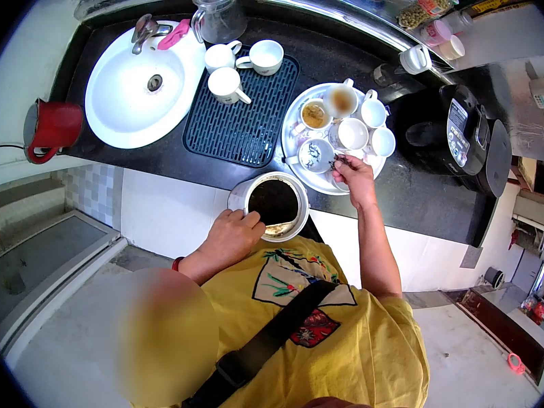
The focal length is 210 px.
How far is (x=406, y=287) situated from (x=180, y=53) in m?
2.145

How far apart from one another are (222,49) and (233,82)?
0.324ft

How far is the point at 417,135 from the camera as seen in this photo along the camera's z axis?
480 mm

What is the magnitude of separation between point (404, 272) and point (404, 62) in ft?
5.363

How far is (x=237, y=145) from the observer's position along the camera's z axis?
52.0 centimetres

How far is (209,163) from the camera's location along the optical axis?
534 millimetres

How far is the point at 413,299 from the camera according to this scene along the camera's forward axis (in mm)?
1363

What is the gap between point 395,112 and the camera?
1.693 feet

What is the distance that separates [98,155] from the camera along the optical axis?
512 mm

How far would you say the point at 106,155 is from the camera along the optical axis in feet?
1.673

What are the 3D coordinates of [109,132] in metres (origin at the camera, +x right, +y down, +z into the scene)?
(-0.536, -0.233, 0.500)

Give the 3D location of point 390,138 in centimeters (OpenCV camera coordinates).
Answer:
(32.1, -17.9, 48.4)

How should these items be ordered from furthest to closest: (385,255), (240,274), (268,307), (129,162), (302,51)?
(129,162) > (302,51) > (385,255) > (240,274) > (268,307)

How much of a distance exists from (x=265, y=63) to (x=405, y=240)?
1560 mm

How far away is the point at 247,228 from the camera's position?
0.329 meters

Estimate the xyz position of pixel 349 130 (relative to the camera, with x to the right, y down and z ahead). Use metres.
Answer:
(0.186, -0.180, 0.463)

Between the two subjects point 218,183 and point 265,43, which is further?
point 218,183

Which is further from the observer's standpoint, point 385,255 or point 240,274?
point 385,255

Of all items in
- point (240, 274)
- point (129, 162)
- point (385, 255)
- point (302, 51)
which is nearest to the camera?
point (240, 274)

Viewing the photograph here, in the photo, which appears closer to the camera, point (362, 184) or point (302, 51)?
point (362, 184)

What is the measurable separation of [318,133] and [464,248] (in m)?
2.269

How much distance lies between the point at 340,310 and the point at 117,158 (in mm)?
703

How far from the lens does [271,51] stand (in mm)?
394
